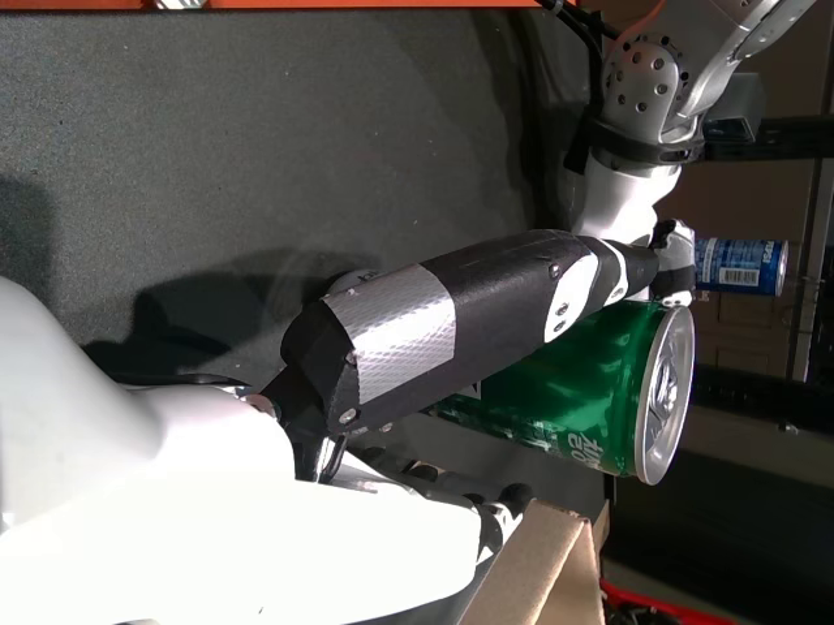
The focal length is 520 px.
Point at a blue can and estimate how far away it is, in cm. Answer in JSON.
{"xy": [736, 264], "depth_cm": 46.5}
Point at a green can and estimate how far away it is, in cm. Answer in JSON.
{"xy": [587, 397], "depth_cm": 15.0}
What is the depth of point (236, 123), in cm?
17.3
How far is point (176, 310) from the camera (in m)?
0.166
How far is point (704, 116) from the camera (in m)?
0.315
